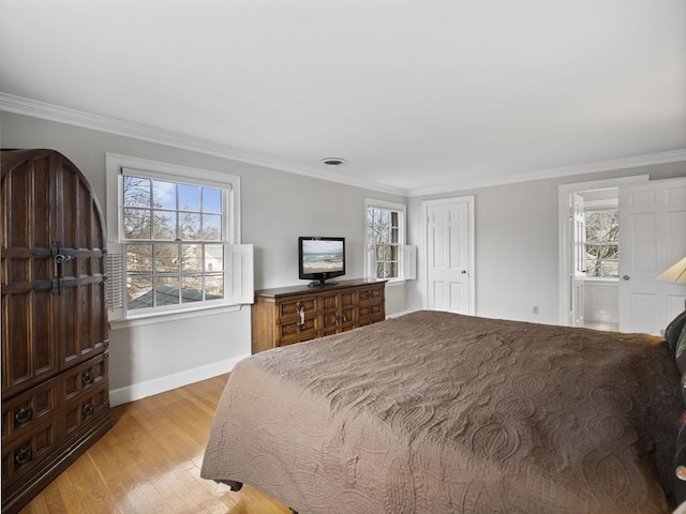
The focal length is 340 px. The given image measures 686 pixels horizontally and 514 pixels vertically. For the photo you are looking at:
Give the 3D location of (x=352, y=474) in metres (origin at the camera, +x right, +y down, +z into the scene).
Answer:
(0.03, 0.75, 1.17)

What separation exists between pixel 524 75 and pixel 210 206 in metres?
3.00

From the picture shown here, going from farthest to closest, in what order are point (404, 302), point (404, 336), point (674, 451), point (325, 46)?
1. point (404, 302)
2. point (404, 336)
3. point (325, 46)
4. point (674, 451)

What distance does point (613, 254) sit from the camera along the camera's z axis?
6.18 meters

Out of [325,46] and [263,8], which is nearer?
[263,8]

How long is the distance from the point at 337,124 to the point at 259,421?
2.42 meters

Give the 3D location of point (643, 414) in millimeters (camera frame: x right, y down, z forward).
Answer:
(1000, 526, 1140)

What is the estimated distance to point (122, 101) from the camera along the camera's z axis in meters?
2.52

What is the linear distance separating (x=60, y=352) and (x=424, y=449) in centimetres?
219

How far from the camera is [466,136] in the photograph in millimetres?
3312

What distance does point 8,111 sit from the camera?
2441mm

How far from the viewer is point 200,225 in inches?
139

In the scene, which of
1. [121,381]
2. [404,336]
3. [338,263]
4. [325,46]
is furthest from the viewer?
[338,263]

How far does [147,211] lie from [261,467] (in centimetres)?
259

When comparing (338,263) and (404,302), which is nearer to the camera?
(338,263)

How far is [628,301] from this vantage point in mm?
4016

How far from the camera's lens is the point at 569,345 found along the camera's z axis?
206 cm

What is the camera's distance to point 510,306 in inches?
203

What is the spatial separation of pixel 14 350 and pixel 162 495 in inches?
42.3

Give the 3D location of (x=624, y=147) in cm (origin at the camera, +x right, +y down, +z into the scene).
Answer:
(307, -120, 374)

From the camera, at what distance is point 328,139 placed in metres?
3.40

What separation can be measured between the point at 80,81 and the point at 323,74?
1588mm

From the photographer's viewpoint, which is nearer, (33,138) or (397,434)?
(397,434)
